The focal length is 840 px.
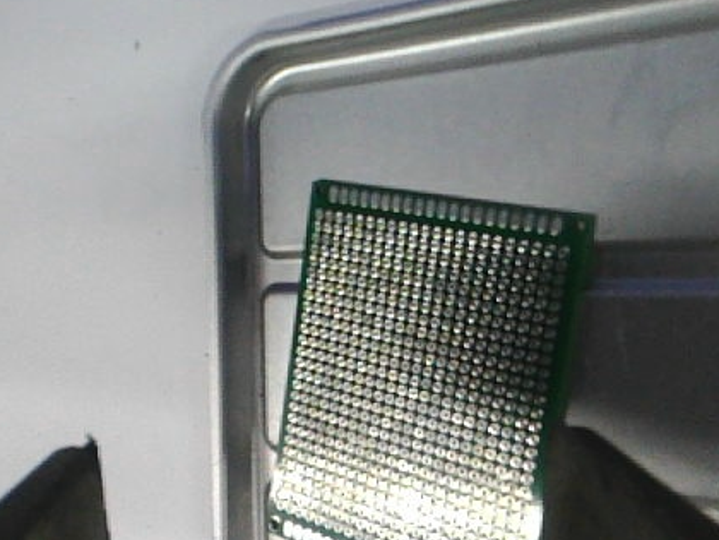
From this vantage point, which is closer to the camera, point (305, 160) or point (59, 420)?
point (305, 160)

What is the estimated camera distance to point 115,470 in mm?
219

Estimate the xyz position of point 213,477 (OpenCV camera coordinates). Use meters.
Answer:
(-0.033, 0.047, 0.191)

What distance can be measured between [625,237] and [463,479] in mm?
56

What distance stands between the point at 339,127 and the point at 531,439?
0.247 ft

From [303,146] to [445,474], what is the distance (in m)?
0.076

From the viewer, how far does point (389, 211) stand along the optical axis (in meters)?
0.175

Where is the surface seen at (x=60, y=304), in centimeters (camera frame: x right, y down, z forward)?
(-8.2, 0.9, 22.8)

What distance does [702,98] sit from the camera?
0.484 feet

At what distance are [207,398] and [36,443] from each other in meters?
0.064

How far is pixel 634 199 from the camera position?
15.3 cm

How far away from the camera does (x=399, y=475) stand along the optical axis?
0.175m

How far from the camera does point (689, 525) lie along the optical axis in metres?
0.089

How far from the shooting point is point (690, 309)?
0.489 ft

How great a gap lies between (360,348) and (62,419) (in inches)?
3.89

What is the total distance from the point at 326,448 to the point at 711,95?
0.102m

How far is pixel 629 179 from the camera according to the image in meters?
0.153

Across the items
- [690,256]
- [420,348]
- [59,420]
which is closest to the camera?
[690,256]

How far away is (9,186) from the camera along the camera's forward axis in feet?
0.780

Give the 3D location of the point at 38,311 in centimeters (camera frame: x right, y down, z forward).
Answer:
(-9.0, 1.2, 23.2)

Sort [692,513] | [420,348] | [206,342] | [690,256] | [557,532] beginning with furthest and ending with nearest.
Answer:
[206,342] → [420,348] → [690,256] → [557,532] → [692,513]

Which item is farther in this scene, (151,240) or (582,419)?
(151,240)

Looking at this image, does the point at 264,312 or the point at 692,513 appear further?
the point at 264,312
